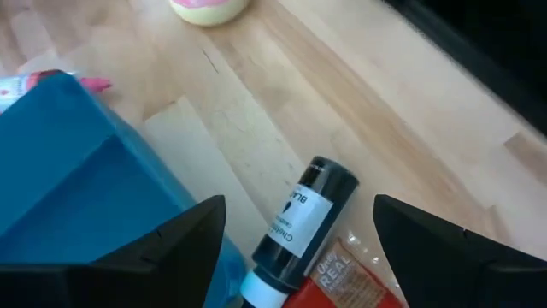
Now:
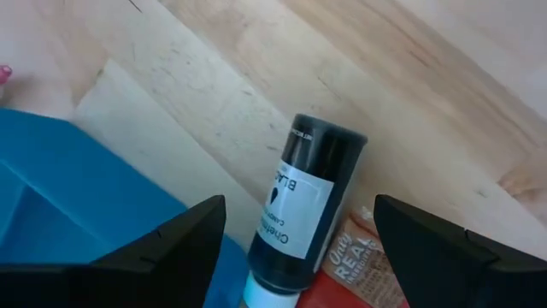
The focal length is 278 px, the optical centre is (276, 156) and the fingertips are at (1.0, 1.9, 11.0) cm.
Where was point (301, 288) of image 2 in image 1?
[293, 286]
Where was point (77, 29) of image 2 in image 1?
[166, 71]
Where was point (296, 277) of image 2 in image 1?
[291, 273]
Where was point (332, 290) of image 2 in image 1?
[315, 297]
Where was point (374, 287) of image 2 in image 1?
[348, 299]
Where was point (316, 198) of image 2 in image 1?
[319, 212]
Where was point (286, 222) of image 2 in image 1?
[293, 226]
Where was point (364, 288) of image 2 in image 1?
[340, 298]
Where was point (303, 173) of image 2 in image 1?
[312, 192]
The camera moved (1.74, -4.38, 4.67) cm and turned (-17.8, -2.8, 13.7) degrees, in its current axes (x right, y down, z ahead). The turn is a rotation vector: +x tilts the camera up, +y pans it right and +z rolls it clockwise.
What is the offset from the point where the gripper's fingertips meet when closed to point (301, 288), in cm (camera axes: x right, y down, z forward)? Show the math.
Same point in image 1: (293, 286)
Lens distortion: small
Without the rotation = (293, 286) rotated by (17.8, 2.8, -13.7) degrees = (323, 184)
Shift in y = 184 - 288 = -104 px
Pixels from centre = 184 - 156 = 28 px
Depth = (focal length × move down - pixels from centre × move ahead) / shift = (278 × (-4.38) - 28 × 4.67) / (-104) = (-1217.64 - 130.76) / (-104) = -1348.4 / (-104) = 13.0 cm
Right of the camera = (x - centre x) × depth / focal length = (301 - 276) × 13.0 / 278 = 1.2 cm
Down from the camera = (y - centre y) × depth / focal length = (288 - 156) × 13.0 / 278 = 6.2 cm
From the fingertips = (right, down, depth) - fingertips = (1.2, 6.2, 13.0) - (1.0, 1.9, 11.0) = (0.2, 4.3, 2.0) cm
If I closed now, would that point be between the fingertips? no
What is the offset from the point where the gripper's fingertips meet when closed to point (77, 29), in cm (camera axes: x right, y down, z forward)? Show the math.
Same point in image 1: (166, 71)
Lens distortion: small
Without the rotation = (166, 71) rotated by (17.8, 2.8, -13.7) degrees = (137, 0)
Shift in x = 137 - 77 = 60 px
Pixels from centre = 137 - 276 = -139 px
Depth = (focal length × move right - pixels from centre × move ahead) / shift = (278 × 1.74 - (-139) × 4.67) / 60 = (483.72 - (-649.13)) / 60 = 1132.85 / 60 = 18.9 cm
Right of the camera ≈ -13.7 cm
Down from the camera ≈ -8.7 cm
From the fingertips = (right, down, depth) - fingertips = (-13.7, -8.7, 18.9) - (1.0, 1.9, 11.0) = (-14.7, -10.6, 7.9) cm
If I closed now, would that point be between the fingertips? no
